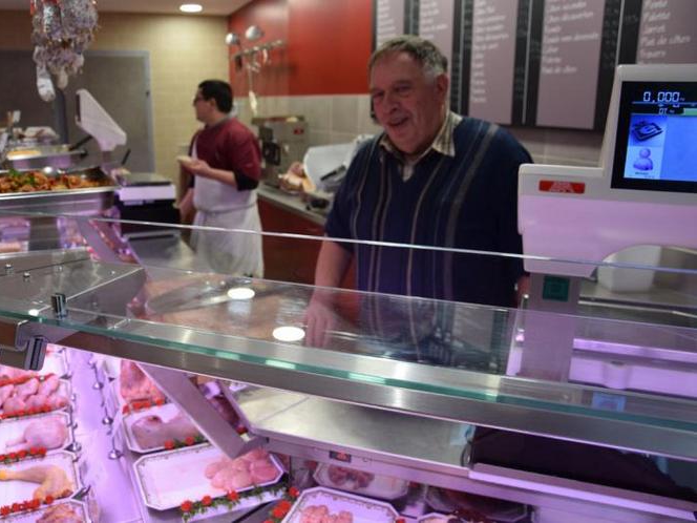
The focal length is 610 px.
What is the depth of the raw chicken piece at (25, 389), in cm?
223.4
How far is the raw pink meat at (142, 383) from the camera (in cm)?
223.6
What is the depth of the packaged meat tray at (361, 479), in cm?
162.4
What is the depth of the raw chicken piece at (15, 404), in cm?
215.0
